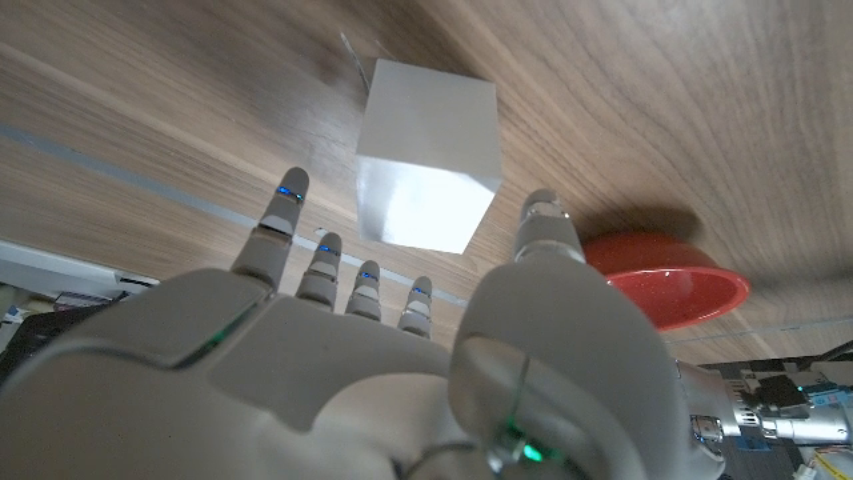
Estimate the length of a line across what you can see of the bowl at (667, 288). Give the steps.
Actual size ~ 13.2 cm
Edge pixels: (596, 240), (720, 315)
Size in the image = sqrt((720 - 596)**2 + (315 - 240)**2) = 145 px
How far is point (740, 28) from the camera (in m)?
0.135
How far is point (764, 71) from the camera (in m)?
0.150
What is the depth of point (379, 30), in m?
0.146
